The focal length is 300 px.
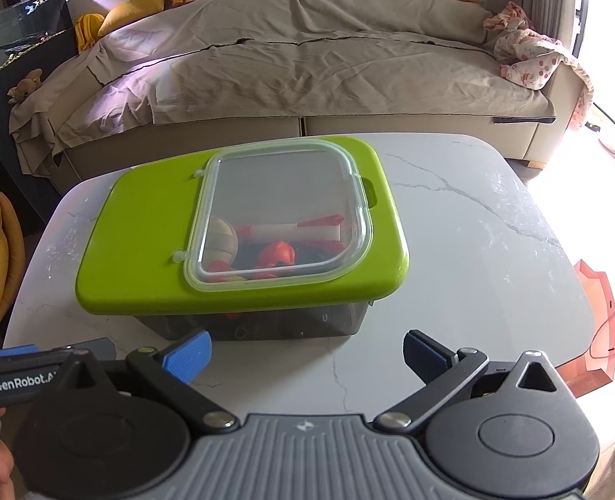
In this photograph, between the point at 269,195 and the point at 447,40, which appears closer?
the point at 269,195

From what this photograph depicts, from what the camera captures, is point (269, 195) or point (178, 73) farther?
point (178, 73)

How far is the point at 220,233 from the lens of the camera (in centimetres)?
28.4

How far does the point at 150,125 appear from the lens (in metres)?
0.916

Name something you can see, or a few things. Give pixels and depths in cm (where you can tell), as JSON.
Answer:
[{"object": "white stick", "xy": [294, 232], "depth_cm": 27.8}, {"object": "wooden ball", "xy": [221, 240], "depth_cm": 27.8}, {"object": "covered sofa", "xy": [306, 71], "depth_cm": 87.5}, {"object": "orange-brown container", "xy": [600, 298]}]

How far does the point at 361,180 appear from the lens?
309 millimetres

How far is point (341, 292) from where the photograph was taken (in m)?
0.246

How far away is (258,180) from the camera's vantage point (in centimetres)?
32.3

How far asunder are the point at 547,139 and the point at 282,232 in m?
1.437

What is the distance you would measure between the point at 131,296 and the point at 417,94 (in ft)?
3.364

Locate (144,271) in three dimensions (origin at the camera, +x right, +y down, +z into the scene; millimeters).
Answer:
(-161, 21, 265)

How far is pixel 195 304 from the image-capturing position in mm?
247

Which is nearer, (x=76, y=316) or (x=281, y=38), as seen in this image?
(x=76, y=316)

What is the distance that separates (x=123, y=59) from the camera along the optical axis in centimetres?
112.0

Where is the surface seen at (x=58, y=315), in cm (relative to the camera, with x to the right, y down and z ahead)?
(-45.7, 11.5, 39.6)

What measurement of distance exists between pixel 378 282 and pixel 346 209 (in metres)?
0.082

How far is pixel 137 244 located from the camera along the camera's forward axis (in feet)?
0.936

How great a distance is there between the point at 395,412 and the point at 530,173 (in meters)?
1.580
